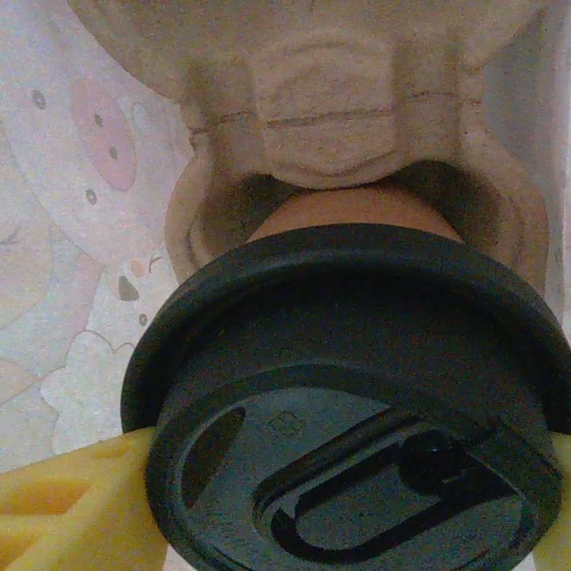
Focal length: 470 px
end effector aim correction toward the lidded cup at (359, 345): Right: 1 mm, then up: 35 mm
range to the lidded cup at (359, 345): 67 mm
